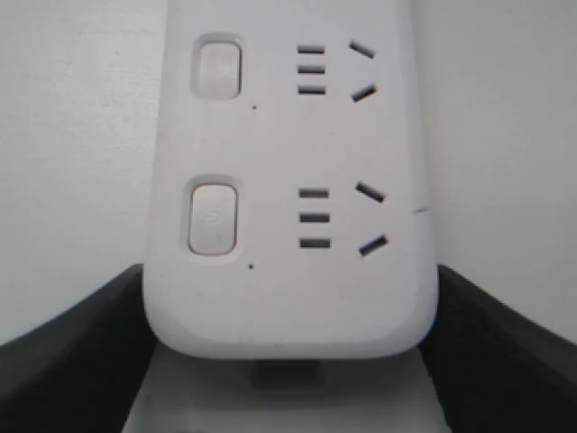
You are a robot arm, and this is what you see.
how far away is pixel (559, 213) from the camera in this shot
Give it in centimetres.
About 14.7 cm from the camera.
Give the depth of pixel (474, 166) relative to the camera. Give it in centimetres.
15.0 cm or so.
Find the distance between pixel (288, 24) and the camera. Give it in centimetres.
Depth: 12.7 cm.
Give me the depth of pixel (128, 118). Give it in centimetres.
Roughly 14.5 cm.
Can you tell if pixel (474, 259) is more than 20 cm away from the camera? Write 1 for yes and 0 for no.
0
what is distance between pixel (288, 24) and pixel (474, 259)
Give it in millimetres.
91 mm or so.
